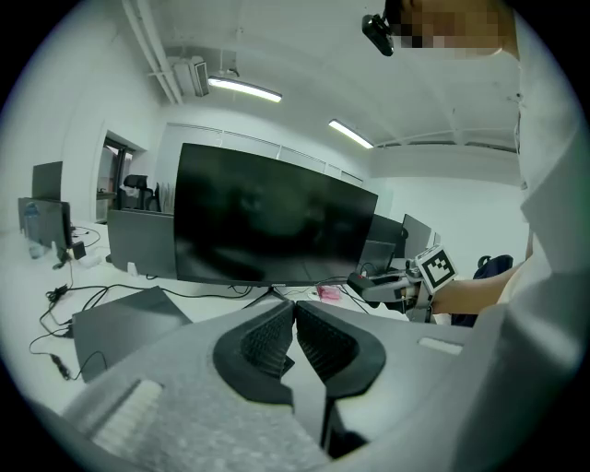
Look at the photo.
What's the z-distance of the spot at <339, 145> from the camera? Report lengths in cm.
Approx. 329.7 cm.
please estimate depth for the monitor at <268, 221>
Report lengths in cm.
Approx. 36.4 cm.
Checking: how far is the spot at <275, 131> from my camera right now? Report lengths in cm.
Approx. 263.0 cm.
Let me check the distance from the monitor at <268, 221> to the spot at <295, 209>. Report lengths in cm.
Approx. 8.0 cm.
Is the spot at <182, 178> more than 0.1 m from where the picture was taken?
Yes.
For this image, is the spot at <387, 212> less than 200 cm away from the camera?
No.
